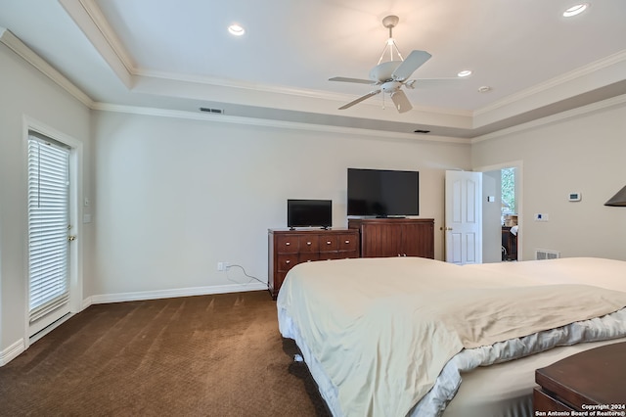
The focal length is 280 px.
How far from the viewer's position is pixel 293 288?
233 cm

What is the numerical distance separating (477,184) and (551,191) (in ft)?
4.15

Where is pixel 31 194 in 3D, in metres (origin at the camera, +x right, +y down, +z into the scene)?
(-2.75, -0.14, 2.76)

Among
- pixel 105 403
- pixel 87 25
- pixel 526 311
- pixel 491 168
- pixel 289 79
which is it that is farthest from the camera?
pixel 491 168

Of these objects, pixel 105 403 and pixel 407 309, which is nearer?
pixel 407 309

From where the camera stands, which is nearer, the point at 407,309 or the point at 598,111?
the point at 407,309

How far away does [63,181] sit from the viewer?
10.8 feet

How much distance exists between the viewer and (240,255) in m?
4.35

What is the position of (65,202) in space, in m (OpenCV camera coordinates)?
(-2.94, -0.08, 3.35)

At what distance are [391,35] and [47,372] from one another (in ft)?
13.3

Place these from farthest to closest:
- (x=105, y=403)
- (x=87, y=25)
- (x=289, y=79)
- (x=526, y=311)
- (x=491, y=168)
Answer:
(x=491, y=168)
(x=289, y=79)
(x=87, y=25)
(x=105, y=403)
(x=526, y=311)

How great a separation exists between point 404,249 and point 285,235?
197 cm

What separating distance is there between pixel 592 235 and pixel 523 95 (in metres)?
2.09

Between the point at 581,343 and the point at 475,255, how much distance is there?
4.59 meters

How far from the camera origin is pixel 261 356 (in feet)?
7.98

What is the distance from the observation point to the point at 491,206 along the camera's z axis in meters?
5.64

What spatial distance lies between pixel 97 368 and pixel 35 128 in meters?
2.28

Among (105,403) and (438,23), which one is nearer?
(105,403)

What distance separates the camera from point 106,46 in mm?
2682

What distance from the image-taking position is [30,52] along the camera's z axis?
2.53 m

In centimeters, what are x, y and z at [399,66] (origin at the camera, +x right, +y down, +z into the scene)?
(66, -109, 215)

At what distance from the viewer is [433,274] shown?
2199 millimetres

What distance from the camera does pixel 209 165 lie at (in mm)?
4258
